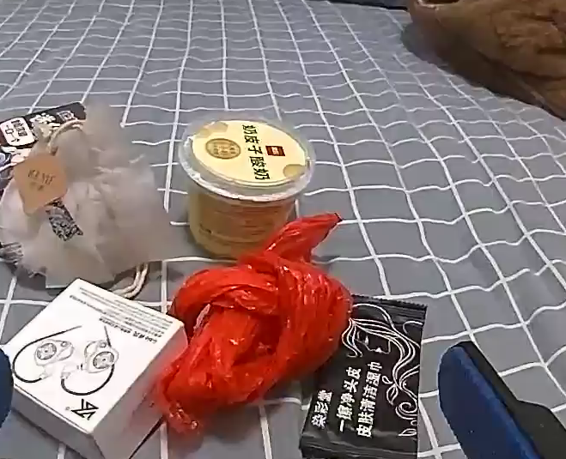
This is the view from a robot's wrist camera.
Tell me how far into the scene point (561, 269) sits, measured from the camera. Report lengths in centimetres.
36.4 centimetres from the camera.

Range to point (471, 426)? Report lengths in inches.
It's about 3.8 inches away.

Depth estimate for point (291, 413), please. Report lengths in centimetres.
25.9 centimetres or so.

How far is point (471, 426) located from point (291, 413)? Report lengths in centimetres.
17.5 centimetres or so.

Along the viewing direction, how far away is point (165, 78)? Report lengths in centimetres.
Roughly 56.5 centimetres from the viewpoint.

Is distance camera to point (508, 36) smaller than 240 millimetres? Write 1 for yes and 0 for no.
0

